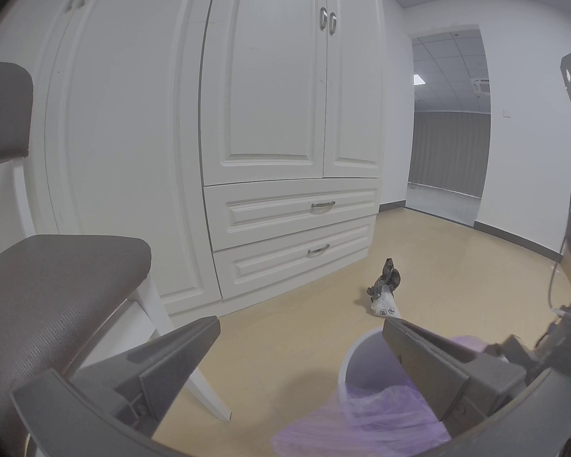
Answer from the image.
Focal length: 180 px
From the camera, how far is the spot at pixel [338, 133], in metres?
0.601 metres

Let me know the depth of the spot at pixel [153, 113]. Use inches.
12.6 inches

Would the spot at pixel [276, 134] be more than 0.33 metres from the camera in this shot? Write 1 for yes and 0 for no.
1

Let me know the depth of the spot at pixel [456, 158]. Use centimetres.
397.5 centimetres

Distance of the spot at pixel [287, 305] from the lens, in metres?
0.652 metres

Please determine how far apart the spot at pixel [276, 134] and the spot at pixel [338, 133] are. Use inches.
10.1 inches

